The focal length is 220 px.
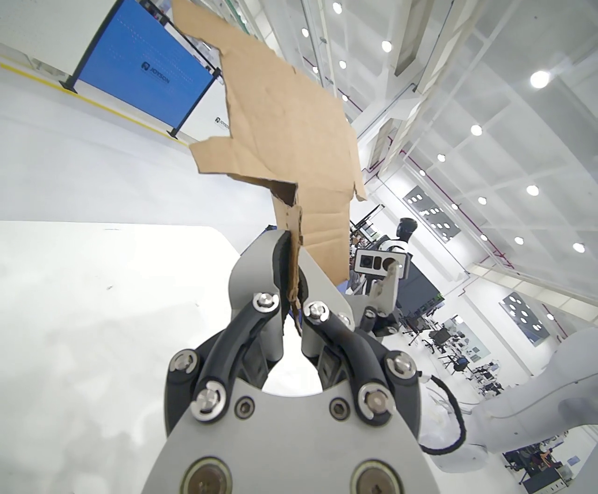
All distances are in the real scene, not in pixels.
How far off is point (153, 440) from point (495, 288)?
25.120 feet

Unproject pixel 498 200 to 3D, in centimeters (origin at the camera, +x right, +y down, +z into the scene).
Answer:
(439.6, -111.1, 449.5)

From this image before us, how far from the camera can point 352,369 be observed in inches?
2.70

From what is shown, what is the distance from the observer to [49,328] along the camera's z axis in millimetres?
254

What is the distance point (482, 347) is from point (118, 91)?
27.920 ft

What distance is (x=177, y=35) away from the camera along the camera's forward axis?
224.7cm

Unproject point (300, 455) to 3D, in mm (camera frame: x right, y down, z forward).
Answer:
(2, 47, 49)

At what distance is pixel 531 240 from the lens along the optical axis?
14.484 feet

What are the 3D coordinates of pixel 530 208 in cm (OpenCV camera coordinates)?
(451.3, -84.0, 389.8)

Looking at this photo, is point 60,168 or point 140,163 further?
point 140,163

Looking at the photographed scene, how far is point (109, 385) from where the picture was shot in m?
0.264

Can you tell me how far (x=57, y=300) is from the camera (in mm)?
281

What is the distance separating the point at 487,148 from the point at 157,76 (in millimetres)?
5294

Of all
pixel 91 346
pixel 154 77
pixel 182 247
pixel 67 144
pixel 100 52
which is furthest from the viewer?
pixel 154 77

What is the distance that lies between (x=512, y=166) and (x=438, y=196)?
2.363 m

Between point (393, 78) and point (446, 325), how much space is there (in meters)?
6.004

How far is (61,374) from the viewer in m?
0.234

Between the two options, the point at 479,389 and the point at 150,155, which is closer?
the point at 150,155

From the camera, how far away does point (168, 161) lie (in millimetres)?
2564

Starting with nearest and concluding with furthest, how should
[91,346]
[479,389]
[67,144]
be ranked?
[91,346]
[67,144]
[479,389]

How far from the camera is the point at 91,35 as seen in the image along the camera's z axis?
175.7 cm

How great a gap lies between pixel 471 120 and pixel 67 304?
5.384 metres

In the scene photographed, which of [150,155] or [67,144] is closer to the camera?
[67,144]
